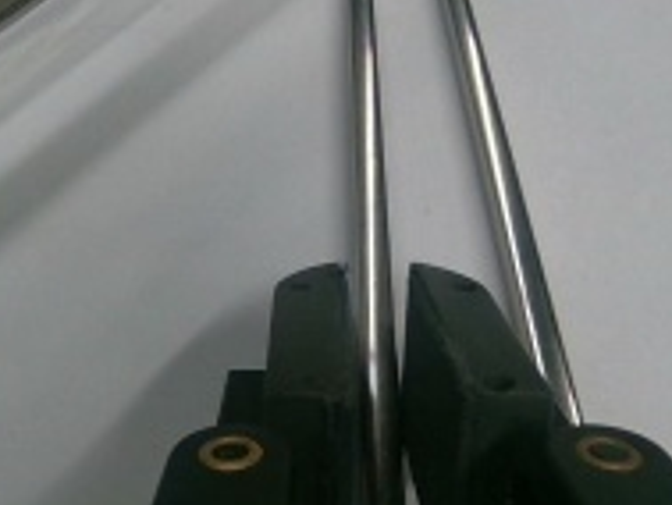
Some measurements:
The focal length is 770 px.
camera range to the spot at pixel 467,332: 83 mm.
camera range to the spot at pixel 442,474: 78 mm.
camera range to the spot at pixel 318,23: 140 mm.
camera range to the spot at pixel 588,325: 122 mm.
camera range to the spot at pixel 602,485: 65 mm.
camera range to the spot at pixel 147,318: 117 mm.
